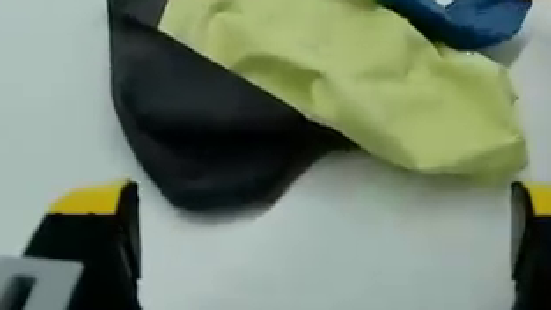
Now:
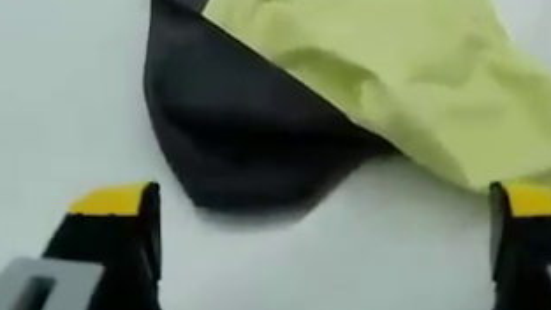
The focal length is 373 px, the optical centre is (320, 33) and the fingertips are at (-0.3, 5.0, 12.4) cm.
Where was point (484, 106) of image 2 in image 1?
[427, 97]
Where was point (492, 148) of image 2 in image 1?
[441, 140]
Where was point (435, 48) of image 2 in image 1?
[378, 49]
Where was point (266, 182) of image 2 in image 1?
[232, 179]
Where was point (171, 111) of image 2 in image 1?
[140, 119]
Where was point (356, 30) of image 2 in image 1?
[303, 36]
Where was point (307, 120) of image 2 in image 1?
[265, 120]
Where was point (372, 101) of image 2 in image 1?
[323, 98]
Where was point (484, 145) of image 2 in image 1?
[430, 132]
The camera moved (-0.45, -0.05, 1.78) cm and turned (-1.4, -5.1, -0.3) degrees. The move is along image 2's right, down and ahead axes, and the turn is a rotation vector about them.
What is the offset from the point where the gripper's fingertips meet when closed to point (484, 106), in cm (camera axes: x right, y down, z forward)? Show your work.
Match in image 1: (427, 97)
Lens distortion: too large to triangulate
Depth by eye ≈ 22.1 cm
Right of the camera ≈ 10.6 cm
Down from the camera ≈ 4.8 cm
Offset = (right, down, depth) − fingertips = (10.6, 4.8, 22.1) − (-0.3, 5.0, 12.4) = (10.9, -0.2, 9.7) cm
If I closed now, would that point be between the fingertips? no
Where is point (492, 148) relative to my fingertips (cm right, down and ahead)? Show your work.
Match in image 1: (441, 140)
Lens distortion: too large to triangulate
Depth by eye ≈ 19.6 cm
Right of the camera ≈ 10.1 cm
Down from the camera ≈ 6.8 cm
Offset = (right, down, depth) − fingertips = (10.1, 6.8, 19.6) − (-0.3, 5.0, 12.4) = (10.4, 1.8, 7.2) cm
If I closed now, would that point be between the fingertips? no
